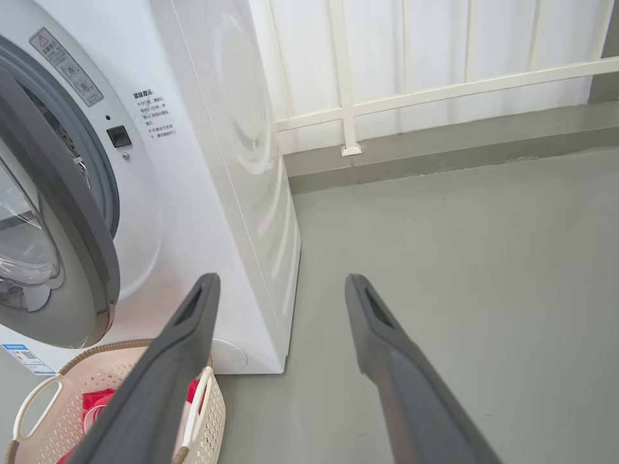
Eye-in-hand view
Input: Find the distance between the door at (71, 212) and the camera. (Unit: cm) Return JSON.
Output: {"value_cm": 23.5}
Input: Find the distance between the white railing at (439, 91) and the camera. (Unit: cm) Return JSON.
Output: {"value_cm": 103.5}
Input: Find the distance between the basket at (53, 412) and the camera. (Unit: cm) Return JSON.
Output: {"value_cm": 42.6}
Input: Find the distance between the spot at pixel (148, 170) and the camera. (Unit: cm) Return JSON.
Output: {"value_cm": 33.5}
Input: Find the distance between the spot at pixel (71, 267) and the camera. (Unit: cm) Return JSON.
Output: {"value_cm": 26.6}
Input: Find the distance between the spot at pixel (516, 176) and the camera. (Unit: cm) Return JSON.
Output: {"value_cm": 92.3}
